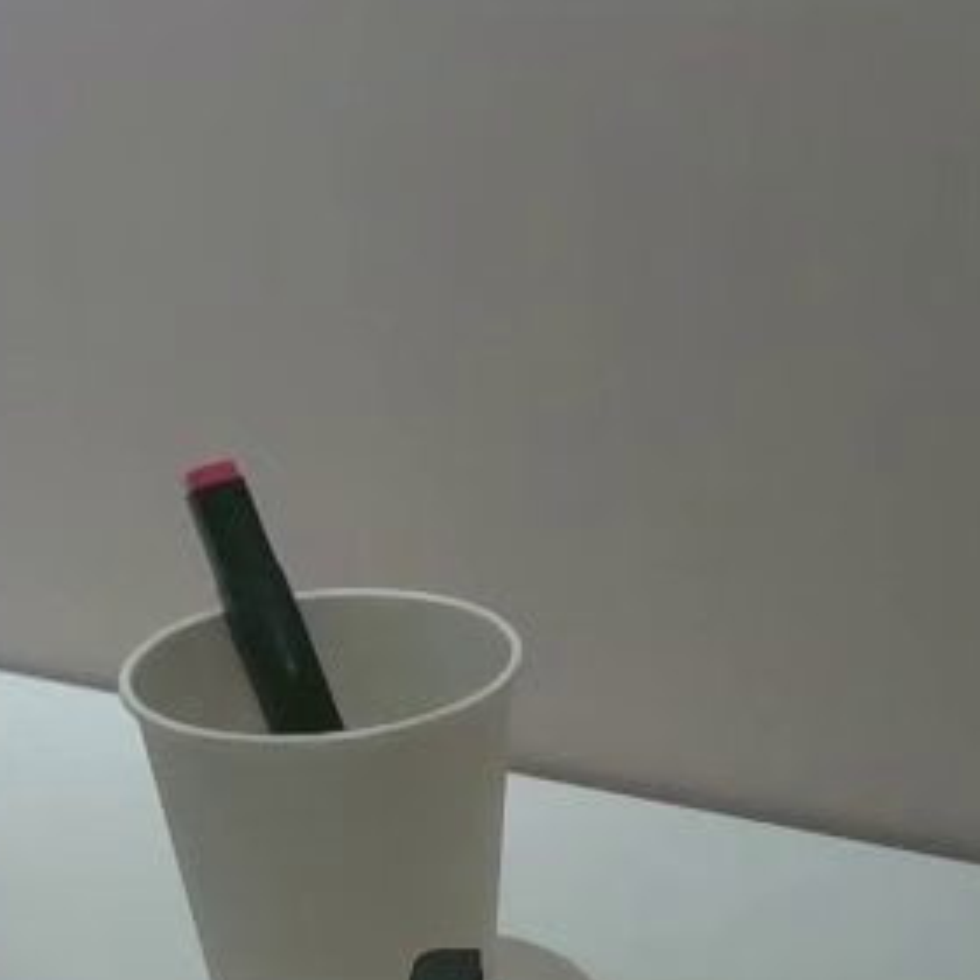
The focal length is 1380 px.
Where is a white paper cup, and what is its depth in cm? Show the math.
Location: (341, 855)
Edge pixels: (186, 883), (503, 786)
Span in pixels = sqrt((503 - 186)**2 + (883 - 786)**2) = 332 px
Real span ~ 7.1 cm
Depth = focal length * real span / span in pixels = 1380 * 7.1 / 332 = 29.5 cm
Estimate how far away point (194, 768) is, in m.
0.274
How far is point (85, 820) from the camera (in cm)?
47.6
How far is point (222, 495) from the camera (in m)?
0.327
